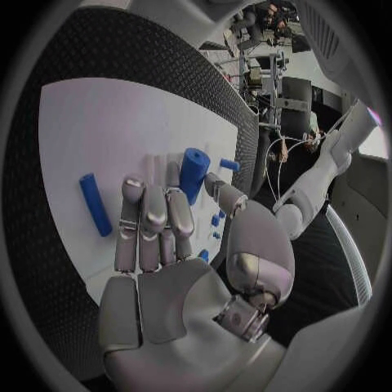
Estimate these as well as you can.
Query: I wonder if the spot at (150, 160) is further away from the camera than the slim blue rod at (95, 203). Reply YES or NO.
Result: YES
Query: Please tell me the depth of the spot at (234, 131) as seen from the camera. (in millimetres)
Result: Estimated at 277 mm.
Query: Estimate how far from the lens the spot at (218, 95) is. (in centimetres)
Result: It's roughly 19.4 cm from the lens.
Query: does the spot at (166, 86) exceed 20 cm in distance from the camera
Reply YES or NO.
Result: NO
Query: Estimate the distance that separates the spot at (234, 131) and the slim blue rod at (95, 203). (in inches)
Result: Somewhere around 12.8 in.
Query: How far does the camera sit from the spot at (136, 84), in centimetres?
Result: Somewhere near 8.5 cm.
